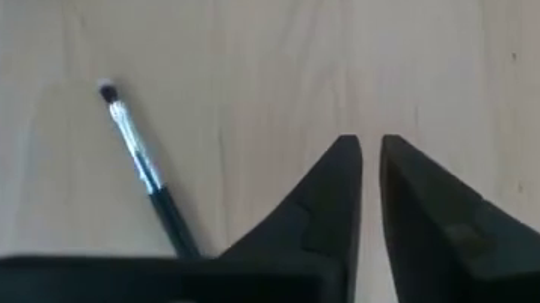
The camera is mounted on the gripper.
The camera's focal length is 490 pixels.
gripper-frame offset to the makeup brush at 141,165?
7.1 cm left; 2.6 cm down; 4.4 cm forward
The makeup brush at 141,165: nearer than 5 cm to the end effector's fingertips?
No
